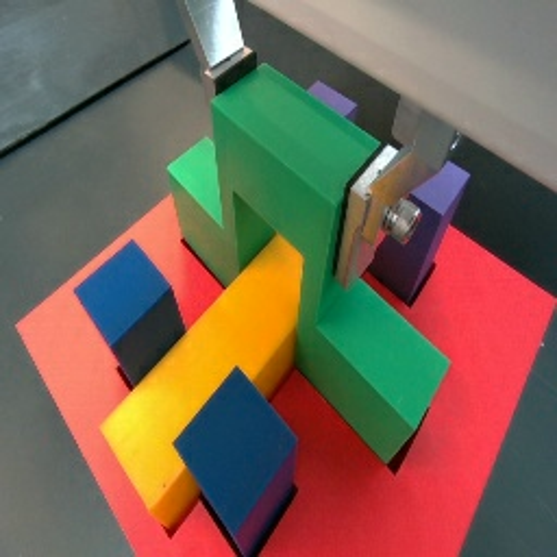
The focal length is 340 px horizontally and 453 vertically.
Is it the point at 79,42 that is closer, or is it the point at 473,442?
the point at 473,442

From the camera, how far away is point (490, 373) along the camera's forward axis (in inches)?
7.08

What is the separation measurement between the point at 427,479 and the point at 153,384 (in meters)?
0.130

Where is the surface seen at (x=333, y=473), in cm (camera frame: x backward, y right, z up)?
(-15.9, 2.9, -6.9)

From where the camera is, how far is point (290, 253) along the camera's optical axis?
0.183 metres

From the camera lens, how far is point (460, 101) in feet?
0.216

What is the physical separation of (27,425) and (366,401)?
0.726 feet

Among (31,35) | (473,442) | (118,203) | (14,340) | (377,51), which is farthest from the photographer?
(31,35)

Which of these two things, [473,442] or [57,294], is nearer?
[473,442]

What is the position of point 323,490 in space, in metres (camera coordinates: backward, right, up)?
(-0.156, 0.023, -0.074)

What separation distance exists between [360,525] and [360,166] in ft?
0.381

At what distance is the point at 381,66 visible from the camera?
0.075 metres

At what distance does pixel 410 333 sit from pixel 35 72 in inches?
16.73

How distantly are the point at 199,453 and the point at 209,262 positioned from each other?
11.6 cm

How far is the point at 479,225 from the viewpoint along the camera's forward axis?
0.281 meters

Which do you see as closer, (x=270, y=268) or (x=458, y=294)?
(x=270, y=268)

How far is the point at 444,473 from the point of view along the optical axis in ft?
0.518

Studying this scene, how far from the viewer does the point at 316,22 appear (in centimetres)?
8.2

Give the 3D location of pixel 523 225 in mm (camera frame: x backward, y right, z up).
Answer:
(-258, 193, 31)

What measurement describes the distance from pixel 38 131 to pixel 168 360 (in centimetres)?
33.5

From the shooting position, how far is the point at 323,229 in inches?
4.60

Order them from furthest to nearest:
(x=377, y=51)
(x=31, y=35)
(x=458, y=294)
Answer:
(x=31, y=35) → (x=458, y=294) → (x=377, y=51)

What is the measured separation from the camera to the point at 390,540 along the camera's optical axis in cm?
14.6
